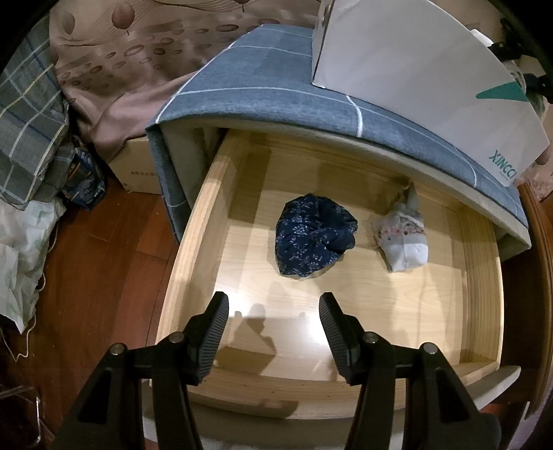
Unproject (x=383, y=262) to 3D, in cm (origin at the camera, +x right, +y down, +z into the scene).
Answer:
(14.1, 3.2, 24.2)

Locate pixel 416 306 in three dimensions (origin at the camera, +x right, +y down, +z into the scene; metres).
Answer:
(0.191, 0.091, 0.224)

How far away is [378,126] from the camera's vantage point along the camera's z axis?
11.4 cm

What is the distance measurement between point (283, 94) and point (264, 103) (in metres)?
0.017

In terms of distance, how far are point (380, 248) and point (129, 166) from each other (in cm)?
62.2

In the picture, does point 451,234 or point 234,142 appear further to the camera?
point 451,234

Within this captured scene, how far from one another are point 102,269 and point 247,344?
0.584 m

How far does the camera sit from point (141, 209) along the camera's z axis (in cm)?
58.3

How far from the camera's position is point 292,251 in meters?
0.197

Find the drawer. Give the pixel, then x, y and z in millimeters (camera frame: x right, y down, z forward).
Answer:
[207,222], at (-50, -12, 160)

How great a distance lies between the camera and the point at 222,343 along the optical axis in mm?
191

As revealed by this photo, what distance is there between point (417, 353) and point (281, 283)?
16.6cm

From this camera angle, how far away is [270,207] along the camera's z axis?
252 mm

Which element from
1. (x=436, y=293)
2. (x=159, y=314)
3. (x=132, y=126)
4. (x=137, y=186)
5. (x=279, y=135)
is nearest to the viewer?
(x=279, y=135)

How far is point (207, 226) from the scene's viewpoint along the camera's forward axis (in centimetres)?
16.2

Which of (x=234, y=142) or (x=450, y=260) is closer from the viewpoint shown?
(x=234, y=142)

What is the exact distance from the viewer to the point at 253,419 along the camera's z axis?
0.339 ft

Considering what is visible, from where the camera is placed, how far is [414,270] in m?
0.243
